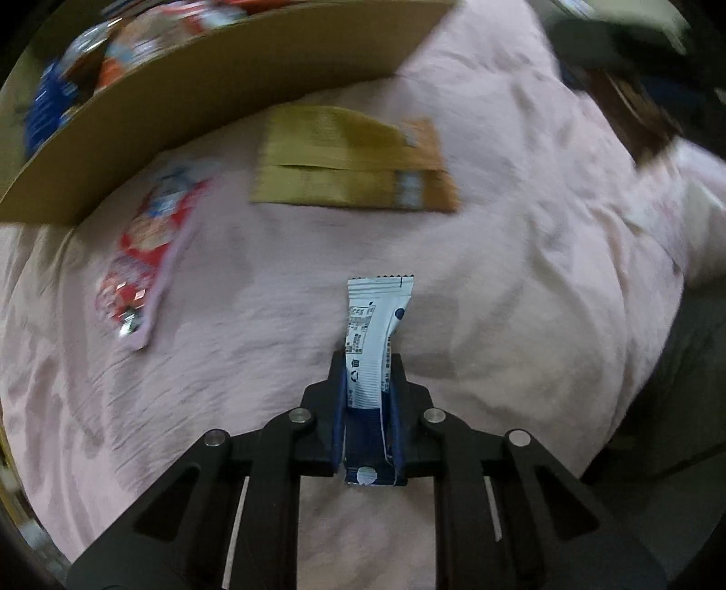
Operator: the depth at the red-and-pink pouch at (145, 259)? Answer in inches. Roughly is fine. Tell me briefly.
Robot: Around 4 inches.
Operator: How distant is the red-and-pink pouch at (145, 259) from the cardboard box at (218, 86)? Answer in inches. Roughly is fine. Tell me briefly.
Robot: Roughly 4 inches.
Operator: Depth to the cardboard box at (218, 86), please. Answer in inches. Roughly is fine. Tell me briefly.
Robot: Somewhere near 4 inches.
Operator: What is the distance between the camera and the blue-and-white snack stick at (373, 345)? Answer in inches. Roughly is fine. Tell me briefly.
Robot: It's about 4 inches away.
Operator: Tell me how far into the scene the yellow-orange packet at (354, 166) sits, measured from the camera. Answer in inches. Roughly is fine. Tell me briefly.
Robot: Roughly 5 inches.
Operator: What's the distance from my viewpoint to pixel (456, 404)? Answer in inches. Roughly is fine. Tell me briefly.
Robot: Around 5 inches.
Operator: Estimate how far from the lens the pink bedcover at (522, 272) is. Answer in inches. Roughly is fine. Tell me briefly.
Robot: The camera is 5 inches from the pink bedcover at (522, 272).
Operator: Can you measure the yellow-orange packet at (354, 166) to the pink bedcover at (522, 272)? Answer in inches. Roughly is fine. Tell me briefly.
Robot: Roughly 4 inches in a straight line.
